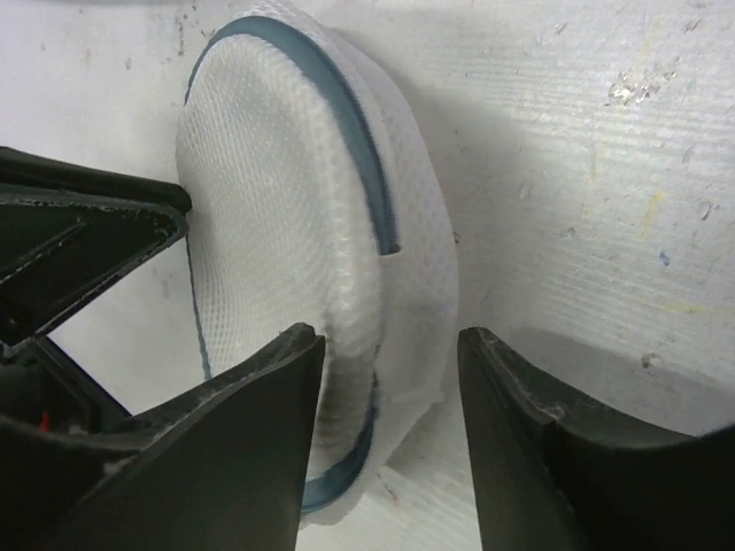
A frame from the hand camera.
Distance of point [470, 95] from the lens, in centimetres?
About 17.5 cm from the camera.
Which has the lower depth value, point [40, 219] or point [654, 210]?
Point [654, 210] is nearer the lens.
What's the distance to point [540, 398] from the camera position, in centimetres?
Point [540, 398] sits about 8.6 cm away.
